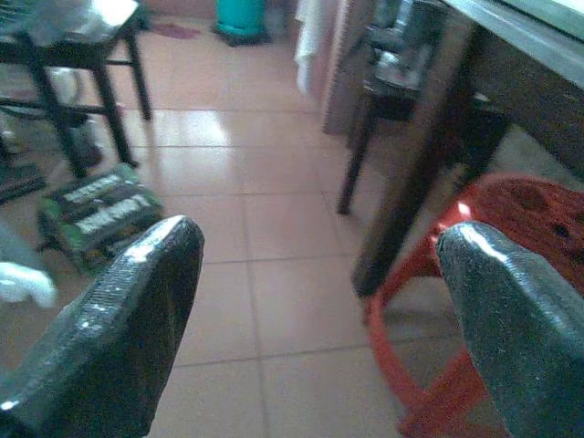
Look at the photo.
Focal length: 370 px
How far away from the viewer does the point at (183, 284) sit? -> 0.090 m
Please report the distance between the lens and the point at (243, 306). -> 0.900 m
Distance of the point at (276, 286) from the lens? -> 0.948 m
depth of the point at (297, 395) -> 0.772 m
